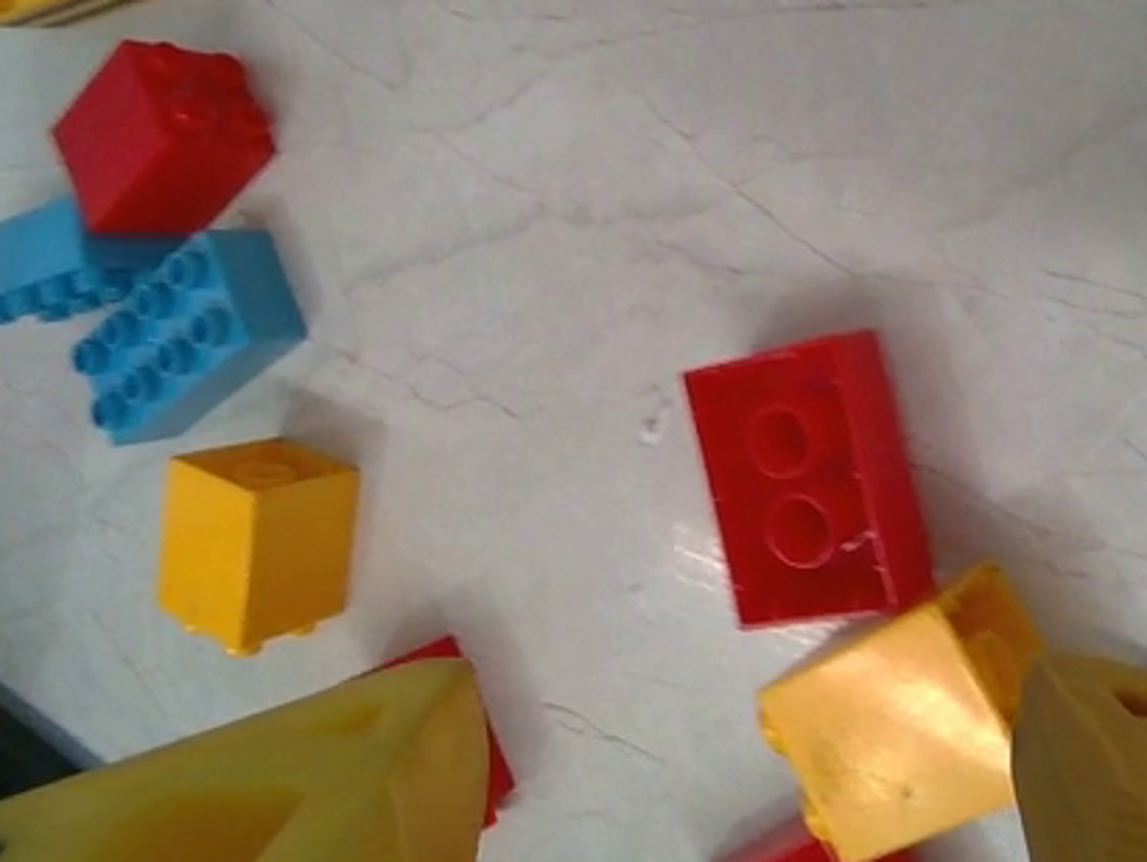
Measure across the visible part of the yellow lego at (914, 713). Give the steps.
Actual size: about 3.3 cm
Opposite edges: (872, 625), (967, 821)
Size in the image = sqrt((967 - 872)^2 + (821 - 625)^2) = 218 px
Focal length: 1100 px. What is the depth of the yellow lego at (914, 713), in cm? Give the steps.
Distance from the camera = focal length * actual size / size in the image = 1100 * 3.3 / 218 = 16.7 cm
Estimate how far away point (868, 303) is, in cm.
20.8
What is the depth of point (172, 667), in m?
0.314
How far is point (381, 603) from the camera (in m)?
0.272
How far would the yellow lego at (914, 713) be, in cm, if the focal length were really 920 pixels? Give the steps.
Distance from the camera = focal length * actual size / size in the image = 920 * 3.3 / 218 = 13.9 cm
